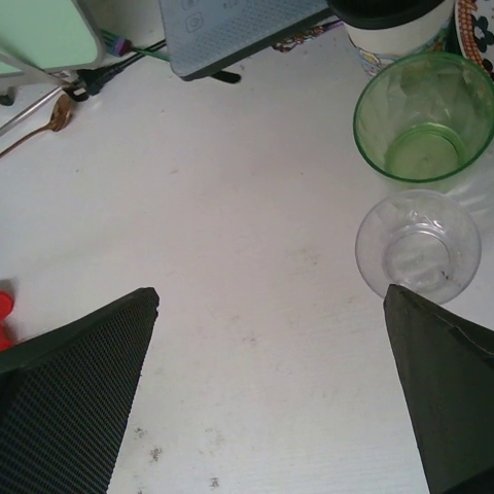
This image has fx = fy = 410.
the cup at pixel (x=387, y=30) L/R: right
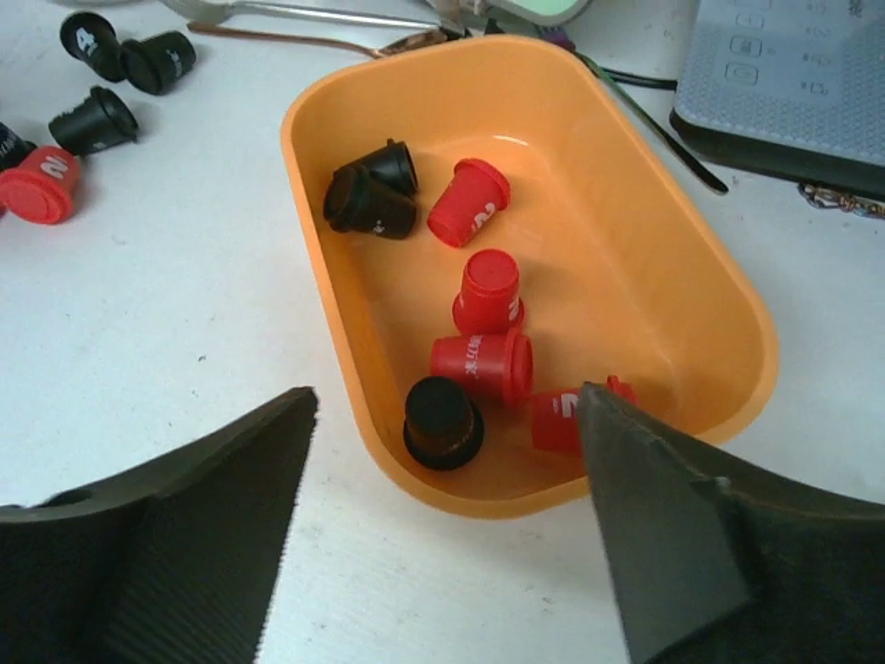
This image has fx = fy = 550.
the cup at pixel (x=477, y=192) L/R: right
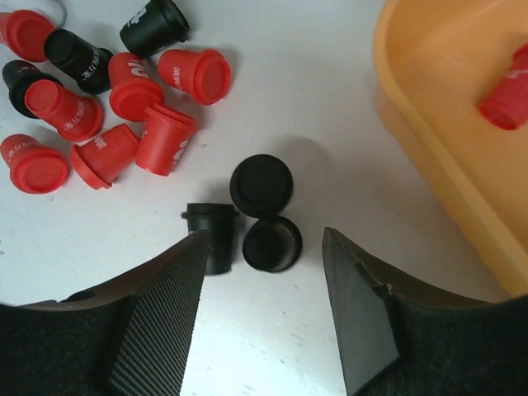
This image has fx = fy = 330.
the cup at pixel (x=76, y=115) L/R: left
